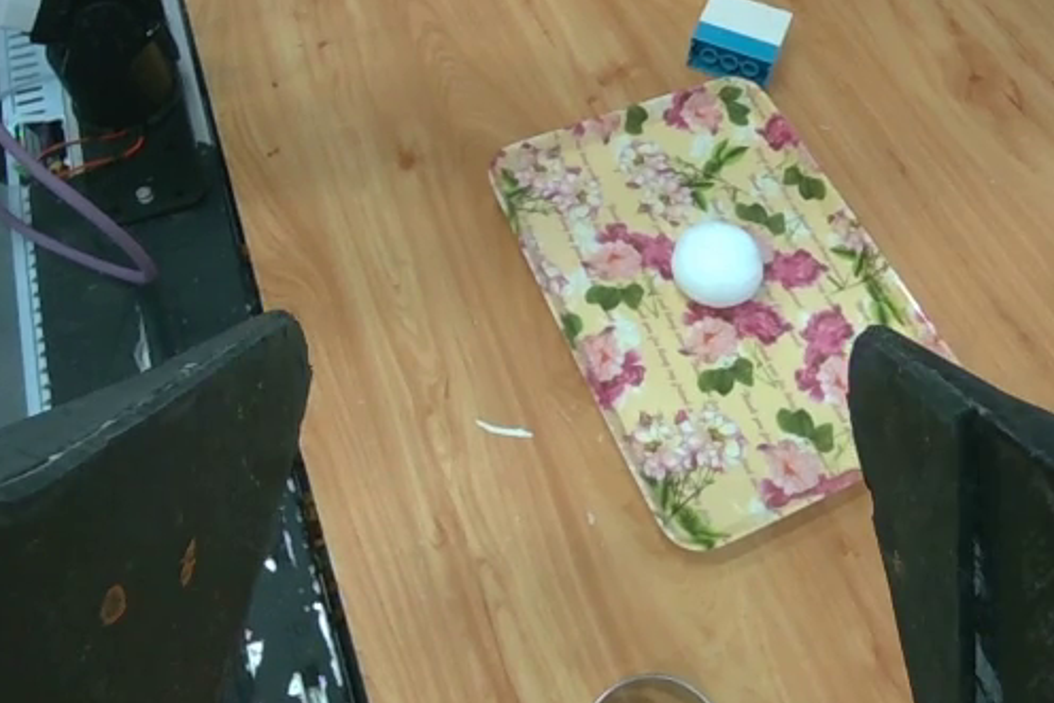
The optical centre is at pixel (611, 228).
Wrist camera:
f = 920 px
position of the white dough wrt camera, x right, y down, z forward, units centimetres?
Answer: (6.5, 2.2, 56.2)
